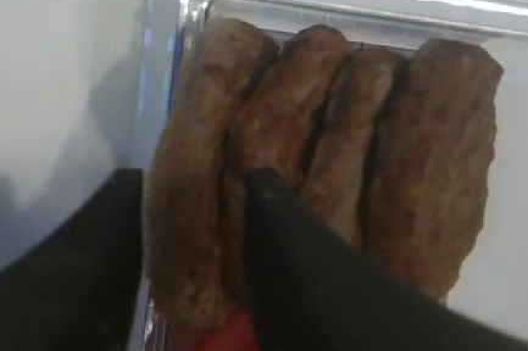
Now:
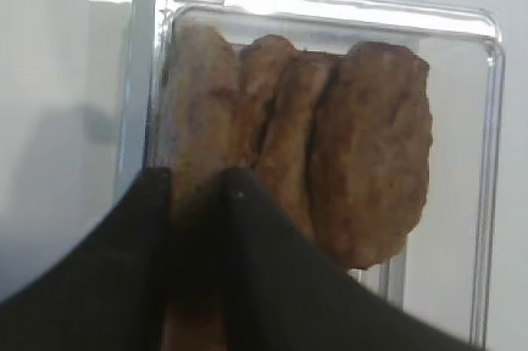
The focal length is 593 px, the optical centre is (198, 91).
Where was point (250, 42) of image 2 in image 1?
[296, 31]
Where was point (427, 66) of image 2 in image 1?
[501, 70]
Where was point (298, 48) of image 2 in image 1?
[352, 42]
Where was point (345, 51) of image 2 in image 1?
[409, 48]
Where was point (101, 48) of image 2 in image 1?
[108, 35]
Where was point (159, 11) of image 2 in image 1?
out of view
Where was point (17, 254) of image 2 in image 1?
hidden
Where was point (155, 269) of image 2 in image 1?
on the gripper
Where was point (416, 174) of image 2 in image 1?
[476, 196]
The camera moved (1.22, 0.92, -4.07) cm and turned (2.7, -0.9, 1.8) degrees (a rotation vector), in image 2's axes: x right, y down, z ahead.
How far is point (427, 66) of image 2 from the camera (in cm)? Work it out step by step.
Match in image 1: (501, 70)
Lens distortion: small
With the camera's turn undone = (501, 70) rotated by (-2.7, 0.9, -1.8) degrees = (512, 88)
Disparity in x = 512 - 427 = 85 px
Pixels from centre = 512 - 198 = 314 px
Depth = (focal length · move right - pixels from centre · move ahead) / disparity = (593 · 1.22 - 314 · (-4.07)) / 85 = (723.46 - (-1277.98)) / 85 = 2001.44 / 85 = 23.5 cm
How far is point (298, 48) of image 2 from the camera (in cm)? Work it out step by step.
Match in image 1: (352, 42)
Lens distortion: small
With the camera's turn undone = (352, 42) rotated by (-2.7, 0.9, -1.8) degrees = (360, 65)
Disparity in x = 360 - 298 = 62 px
Pixels from centre = 360 - 198 = 162 px
Depth = (focal length · move right - pixels from centre · move ahead) / disparity = (593 · 1.22 - 162 · (-4.07)) / 62 = (723.46 - (-659.34)) / 62 = 1382.8 / 62 = 22.3 cm
